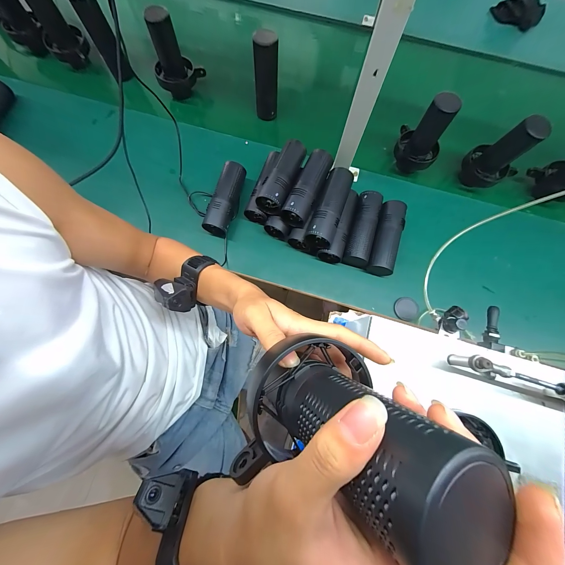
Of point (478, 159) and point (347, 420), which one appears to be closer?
point (347, 420)

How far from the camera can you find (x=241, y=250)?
0.565 metres

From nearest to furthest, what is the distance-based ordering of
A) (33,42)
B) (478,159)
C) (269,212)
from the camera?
(269,212) → (478,159) → (33,42)

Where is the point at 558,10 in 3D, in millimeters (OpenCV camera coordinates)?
(883, -870, 769)

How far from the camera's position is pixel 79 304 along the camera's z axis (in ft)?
0.780

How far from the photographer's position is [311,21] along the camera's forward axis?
30.21 inches

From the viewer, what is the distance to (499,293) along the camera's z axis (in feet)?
1.780

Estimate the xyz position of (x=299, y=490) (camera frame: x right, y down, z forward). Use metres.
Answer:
(0.008, 0.090, 0.105)

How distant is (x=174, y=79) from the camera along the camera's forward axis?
2.046 ft

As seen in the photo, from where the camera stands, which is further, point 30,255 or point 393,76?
point 393,76

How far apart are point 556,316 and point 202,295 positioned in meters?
0.736

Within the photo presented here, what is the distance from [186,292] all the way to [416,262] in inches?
19.83

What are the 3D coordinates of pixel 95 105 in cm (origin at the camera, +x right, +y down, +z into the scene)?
(-50.2, -47.4, 64.4)

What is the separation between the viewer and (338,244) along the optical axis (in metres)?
0.507

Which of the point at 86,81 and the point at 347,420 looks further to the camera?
the point at 86,81

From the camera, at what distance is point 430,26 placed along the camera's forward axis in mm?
745

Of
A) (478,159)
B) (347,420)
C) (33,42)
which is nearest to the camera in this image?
(347,420)

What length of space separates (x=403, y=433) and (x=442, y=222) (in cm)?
63.2

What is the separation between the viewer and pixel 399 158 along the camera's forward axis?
593 millimetres

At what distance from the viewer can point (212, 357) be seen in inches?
16.99

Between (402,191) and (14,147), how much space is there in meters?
0.668

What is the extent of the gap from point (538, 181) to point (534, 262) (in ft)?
0.730

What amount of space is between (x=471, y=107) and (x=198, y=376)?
3.882ft
